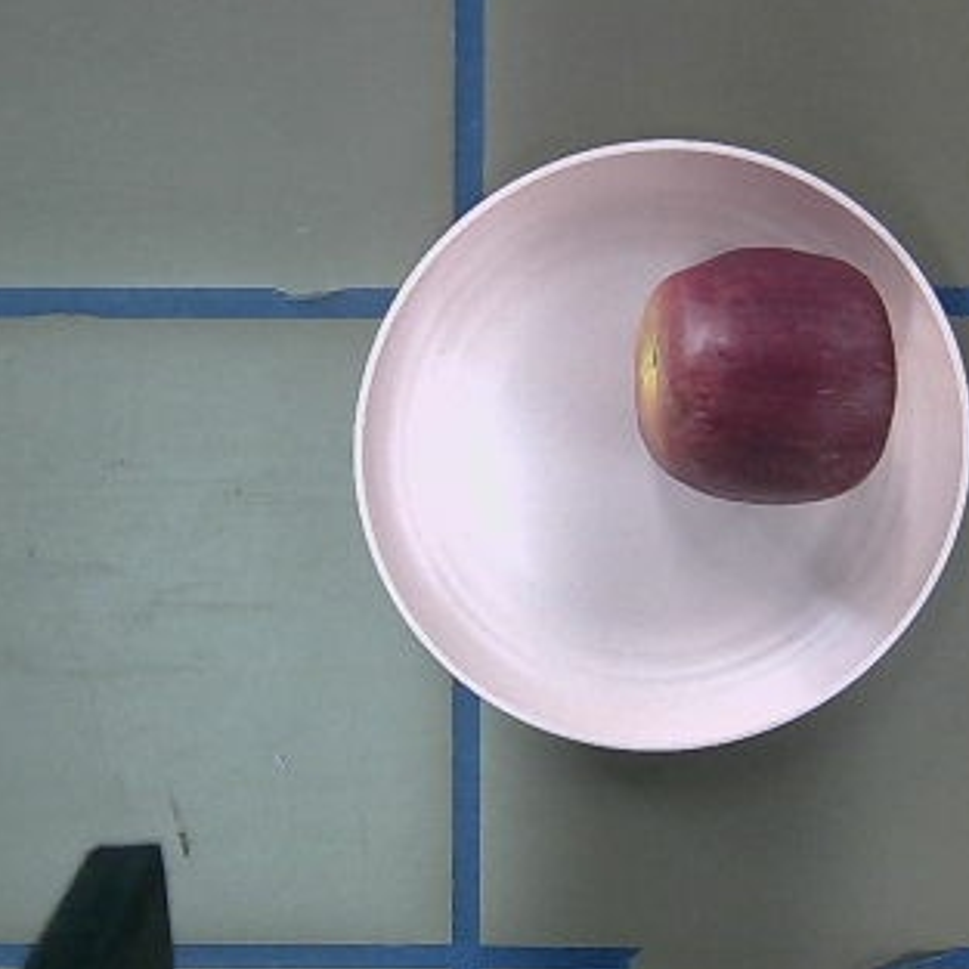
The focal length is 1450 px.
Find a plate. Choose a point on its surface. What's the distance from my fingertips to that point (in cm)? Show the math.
Where the fingertips would meet: at (600, 878), depth ≈ 15.9 cm
Plate: at (617, 608), depth ≈ 49.2 cm
Ahead = object depth − fingertip depth = 49.2 − 15.9 = 33.3 cm
Right of the fingertips ≈ 3.0 cm
Down from the fingertips ≈ -1.1 cm
Total distance = √(ahead² + right² + down²) = √(33.3² + 3.0² + (-1.1)²) = 33.5 cm
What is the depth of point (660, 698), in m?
0.490
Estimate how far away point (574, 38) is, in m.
0.461
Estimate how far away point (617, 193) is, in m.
0.454
